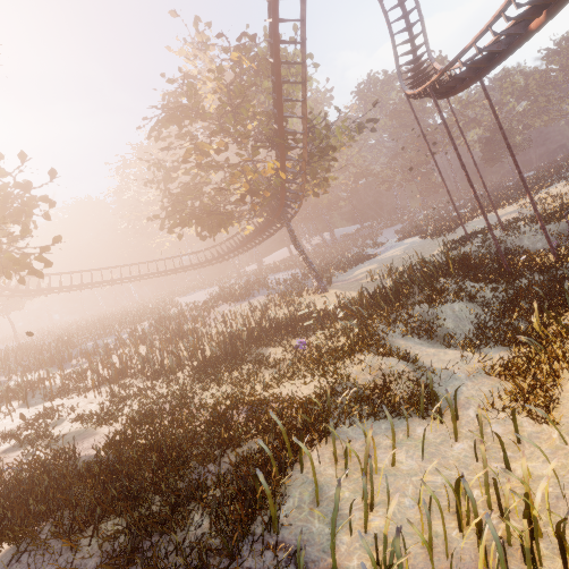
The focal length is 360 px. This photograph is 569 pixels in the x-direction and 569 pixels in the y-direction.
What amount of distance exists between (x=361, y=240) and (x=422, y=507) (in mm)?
60861

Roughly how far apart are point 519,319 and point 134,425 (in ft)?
44.1

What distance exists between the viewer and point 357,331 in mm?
14935

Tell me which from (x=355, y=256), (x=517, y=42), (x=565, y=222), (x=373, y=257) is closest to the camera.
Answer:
(x=517, y=42)

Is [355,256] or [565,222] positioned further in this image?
[355,256]

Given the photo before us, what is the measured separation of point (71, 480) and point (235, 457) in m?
4.14

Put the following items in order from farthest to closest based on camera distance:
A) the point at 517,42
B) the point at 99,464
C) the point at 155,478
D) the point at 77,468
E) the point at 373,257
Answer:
the point at 373,257, the point at 517,42, the point at 77,468, the point at 99,464, the point at 155,478

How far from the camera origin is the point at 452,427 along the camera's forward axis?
27.5 ft

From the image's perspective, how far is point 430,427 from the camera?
8.52 m

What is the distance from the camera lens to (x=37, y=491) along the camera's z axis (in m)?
9.10

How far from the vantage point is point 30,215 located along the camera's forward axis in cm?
1399

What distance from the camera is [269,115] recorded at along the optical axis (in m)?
22.8

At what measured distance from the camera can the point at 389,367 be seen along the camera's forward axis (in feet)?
34.8

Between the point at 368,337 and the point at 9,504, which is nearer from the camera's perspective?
the point at 9,504

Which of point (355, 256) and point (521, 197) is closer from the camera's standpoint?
point (521, 197)

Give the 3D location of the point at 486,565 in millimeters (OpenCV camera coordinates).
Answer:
(2648, 3631, 4852)

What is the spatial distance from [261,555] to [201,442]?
4182 mm

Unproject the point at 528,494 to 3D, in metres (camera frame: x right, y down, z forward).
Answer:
(3.40, 2.89, 5.08)

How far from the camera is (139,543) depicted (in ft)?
20.5

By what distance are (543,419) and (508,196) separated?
34055 mm

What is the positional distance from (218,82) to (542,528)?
26.0m

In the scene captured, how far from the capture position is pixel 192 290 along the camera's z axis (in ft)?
178

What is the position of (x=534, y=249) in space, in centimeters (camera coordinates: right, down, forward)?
(1390, -196, 1948)
